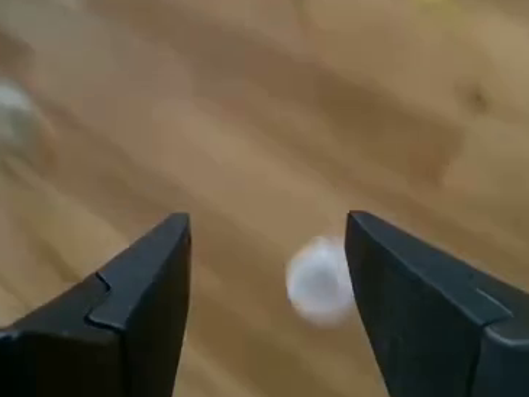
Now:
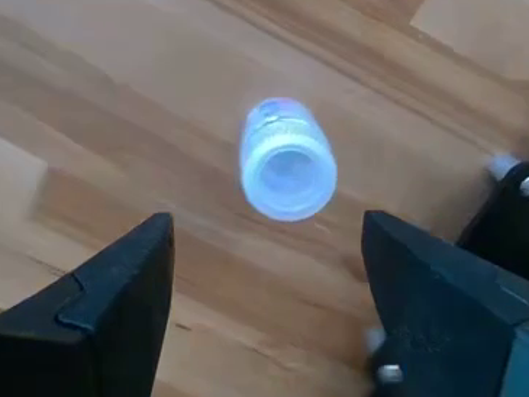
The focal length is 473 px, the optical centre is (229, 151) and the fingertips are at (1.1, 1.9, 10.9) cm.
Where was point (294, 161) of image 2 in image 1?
[328, 281]
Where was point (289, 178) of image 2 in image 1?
[324, 291]
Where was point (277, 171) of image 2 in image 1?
[316, 285]
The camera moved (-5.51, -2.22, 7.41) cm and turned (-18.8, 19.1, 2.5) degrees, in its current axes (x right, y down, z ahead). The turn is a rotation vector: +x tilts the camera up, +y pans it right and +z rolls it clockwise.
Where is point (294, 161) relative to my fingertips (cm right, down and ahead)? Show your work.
Same point in image 1: (328, 281)
Lens distortion: small
With the camera's turn undone = (328, 281) rotated by (18.8, -19.1, -2.5) degrees = (169, 120)
Disparity in x = 169 − 294 = -125 px
Pixels from centre = 169 − 229 = -60 px
Depth = (focal length × move right − pixels from centre × move ahead) / disparity = (473 × (-5.51) − (-60) × 7.41) / (-125) = (-2606.23 − (-444.6)) / (-125) = -2161.63 / (-125) = 17.3 cm
Right of the camera = (x − centre x) × depth / focal length = (294 − 229) × 17.3 / 473 = 2.4 cm
Down from the camera = (y − centre y) × depth / focal length = (161 − 151) × 17.3 / 473 = 0.4 cm
Offset = (right, down, depth) − fingertips = (2.4, 0.4, 17.3) − (1.1, 1.9, 10.9) = (1.3, -1.5, 6.4) cm
Between the fingers? no
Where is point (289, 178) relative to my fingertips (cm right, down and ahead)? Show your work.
Same point in image 1: (324, 291)
Lens distortion: small
With the camera's turn undone = (324, 291) rotated by (18.8, -19.1, -2.5) degrees = (165, 129)
Disparity in x = 165 − 289 = -124 px
Pixels from centre = 165 − 229 = -64 px
Depth = (focal length × move right − pixels from centre × move ahead) / disparity = (473 × (-5.51) − (-64) × 7.41) / (-124) = (-2606.23 − (-474.24)) / (-124) = -2131.99 / (-124) = 17.2 cm
Right of the camera = (x − centre x) × depth / focal length = (289 − 229) × 17.2 / 473 = 2.2 cm
Down from the camera = (y − centre y) × depth / focal length = (178 − 151) × 17.2 / 473 = 1.0 cm
Offset = (right, down, depth) − fingertips = (2.2, 1.0, 17.2) − (1.1, 1.9, 10.9) = (1.1, -0.9, 6.3) cm
Between the fingers? no
